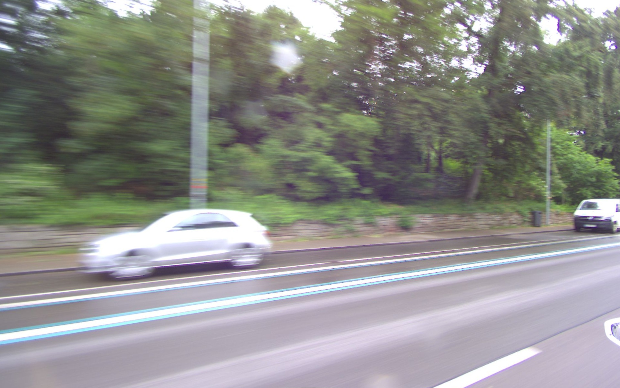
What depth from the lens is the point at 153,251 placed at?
682cm

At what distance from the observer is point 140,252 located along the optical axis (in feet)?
22.1

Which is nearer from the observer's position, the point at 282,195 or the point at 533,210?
the point at 282,195

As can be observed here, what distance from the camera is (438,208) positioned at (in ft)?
58.1

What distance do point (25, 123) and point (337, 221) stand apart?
1177cm

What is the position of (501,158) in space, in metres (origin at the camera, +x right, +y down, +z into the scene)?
(13.08, -2.48, 21.98)

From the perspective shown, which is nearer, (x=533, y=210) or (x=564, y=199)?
(x=533, y=210)

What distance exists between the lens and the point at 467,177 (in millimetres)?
23858

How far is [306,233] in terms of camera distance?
12969 millimetres

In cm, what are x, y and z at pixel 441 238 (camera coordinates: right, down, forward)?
(558, 177, 1375)

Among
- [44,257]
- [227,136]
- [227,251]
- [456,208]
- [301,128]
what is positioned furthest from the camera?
[456,208]

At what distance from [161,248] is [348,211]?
29.6ft

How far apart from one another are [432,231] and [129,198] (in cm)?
1360

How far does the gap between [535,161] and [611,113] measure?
18457 mm

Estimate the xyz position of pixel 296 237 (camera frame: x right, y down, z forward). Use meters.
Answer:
(-0.64, 1.57, 12.70)

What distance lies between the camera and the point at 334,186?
669 inches

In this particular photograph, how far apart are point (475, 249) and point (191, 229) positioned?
8.94 meters

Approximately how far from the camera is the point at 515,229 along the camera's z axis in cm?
1748

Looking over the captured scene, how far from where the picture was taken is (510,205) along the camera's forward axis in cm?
2168

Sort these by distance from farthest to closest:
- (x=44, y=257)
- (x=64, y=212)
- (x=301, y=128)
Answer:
(x=301, y=128) > (x=64, y=212) > (x=44, y=257)

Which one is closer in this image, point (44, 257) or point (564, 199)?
point (44, 257)

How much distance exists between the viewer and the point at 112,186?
489 inches

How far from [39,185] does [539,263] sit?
13666 mm
